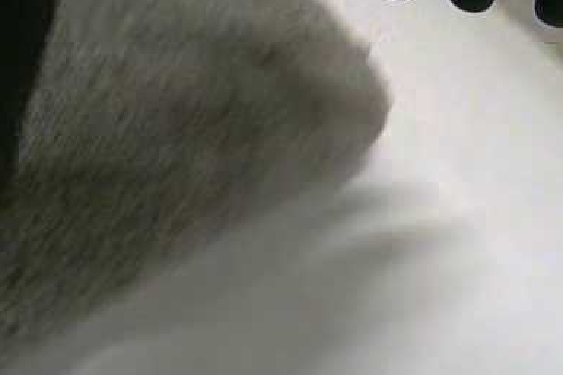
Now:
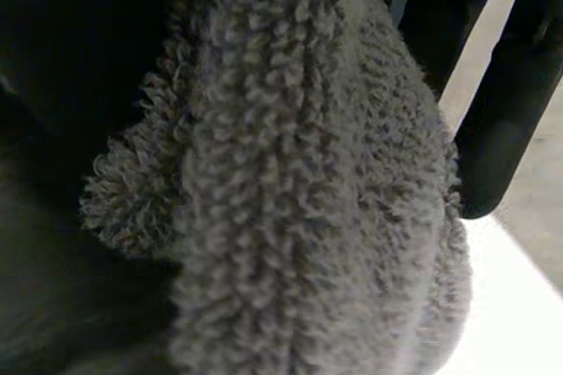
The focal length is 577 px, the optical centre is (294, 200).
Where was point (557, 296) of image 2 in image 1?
out of view
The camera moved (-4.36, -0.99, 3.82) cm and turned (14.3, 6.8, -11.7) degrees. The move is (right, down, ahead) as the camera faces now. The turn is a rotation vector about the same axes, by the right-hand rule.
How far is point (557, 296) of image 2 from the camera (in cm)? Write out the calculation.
Same point in image 1: out of view, so can't triangulate
Depth ≈ 61.2 cm
